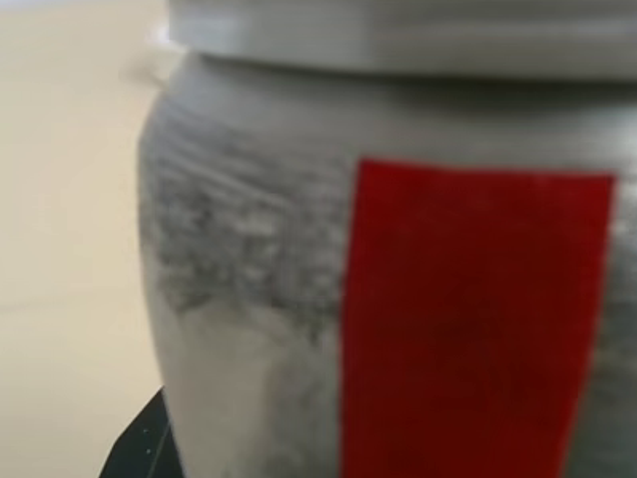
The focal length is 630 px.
What's the camera's distance to the point at column 278, row 395? -> approximately 6.0 cm
Tell me the distance from the viewpoint to the point at column 379, row 378. -> approximately 6.0 cm
In this picture, how far from the camera is the point at column 580, row 280? -> approximately 7.5 cm
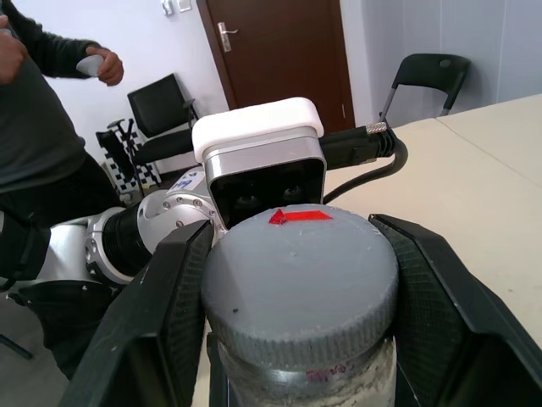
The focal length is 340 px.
What's the camera's distance to the lid @ column 300, row 279? -> approximately 7.4 cm
Tell me the distance from the viewpoint to the point at column 89, row 276. -> approximately 25.9 cm
In this picture, how far from the camera is the point at column 287, row 374? -> approximately 6.7 cm
